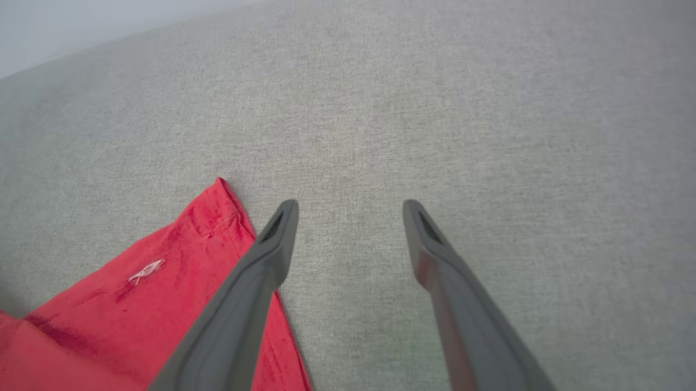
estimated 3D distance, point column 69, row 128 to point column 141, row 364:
26.7 centimeters
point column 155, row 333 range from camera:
16.3 centimeters
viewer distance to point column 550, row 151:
16.6 centimeters
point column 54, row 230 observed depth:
21.5 centimeters
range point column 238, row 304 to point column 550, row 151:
19.4 centimeters
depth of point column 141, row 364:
15.8 centimeters
